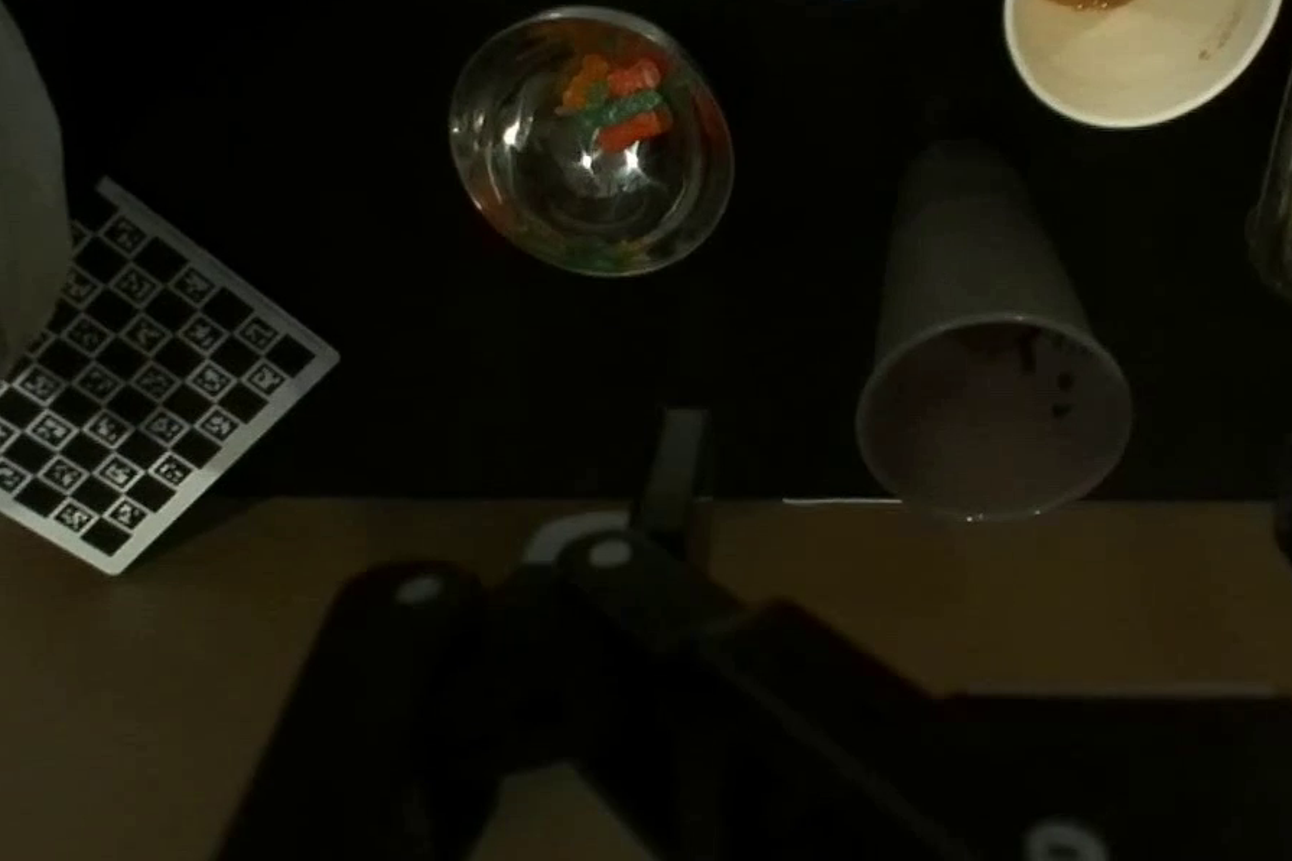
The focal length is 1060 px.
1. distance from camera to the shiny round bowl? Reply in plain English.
Along the camera's viewing axis, the shiny round bowl is 19.0 in out.
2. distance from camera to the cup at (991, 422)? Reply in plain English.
Along the camera's viewing axis, the cup at (991, 422) is 16.8 in out.
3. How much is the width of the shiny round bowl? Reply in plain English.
The shiny round bowl is roughly 4.6 in across.
